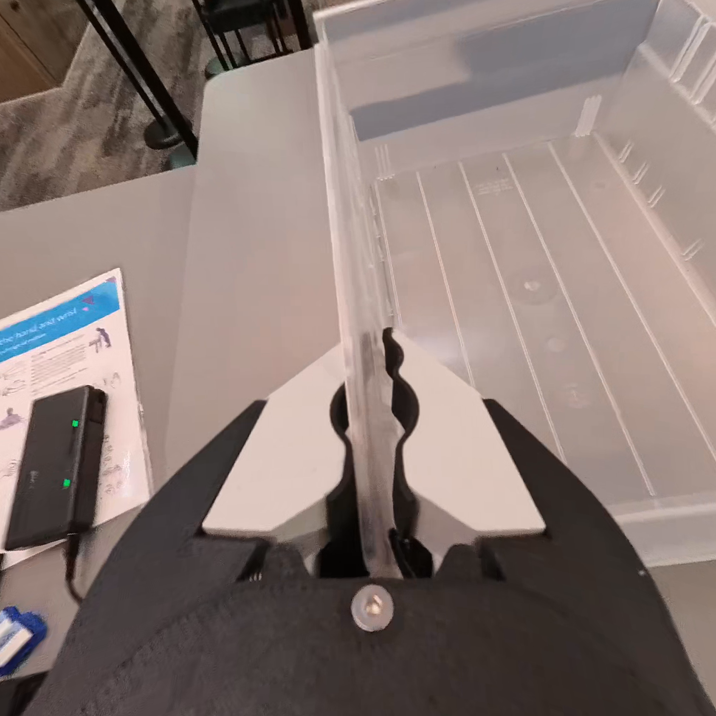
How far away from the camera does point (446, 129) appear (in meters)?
0.253

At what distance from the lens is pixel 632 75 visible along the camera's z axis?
219 millimetres

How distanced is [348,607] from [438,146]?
297 mm

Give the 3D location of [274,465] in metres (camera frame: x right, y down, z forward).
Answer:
(-0.018, 0.024, 0.076)

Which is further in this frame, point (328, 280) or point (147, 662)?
point (328, 280)

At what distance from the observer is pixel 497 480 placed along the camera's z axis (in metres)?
0.070

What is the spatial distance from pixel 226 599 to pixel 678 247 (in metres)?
0.284

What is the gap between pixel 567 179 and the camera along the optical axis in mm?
243

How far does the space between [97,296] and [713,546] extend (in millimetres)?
539

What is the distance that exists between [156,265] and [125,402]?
0.549ft

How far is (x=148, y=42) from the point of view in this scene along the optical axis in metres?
2.389

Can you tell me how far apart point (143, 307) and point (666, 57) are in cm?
46.9

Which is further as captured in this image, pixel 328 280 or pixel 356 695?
pixel 328 280

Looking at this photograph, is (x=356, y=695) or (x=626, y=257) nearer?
(x=356, y=695)

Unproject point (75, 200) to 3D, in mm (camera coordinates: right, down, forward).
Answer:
(-382, -213, 497)

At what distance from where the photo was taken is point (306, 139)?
1.079 feet

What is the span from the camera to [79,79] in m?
2.326

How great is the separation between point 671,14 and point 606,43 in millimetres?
30

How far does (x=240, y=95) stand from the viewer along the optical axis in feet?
1.261

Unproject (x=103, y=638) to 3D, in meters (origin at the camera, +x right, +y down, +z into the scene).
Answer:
(-0.036, 0.041, 0.050)

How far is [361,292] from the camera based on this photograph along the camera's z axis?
0.458 ft
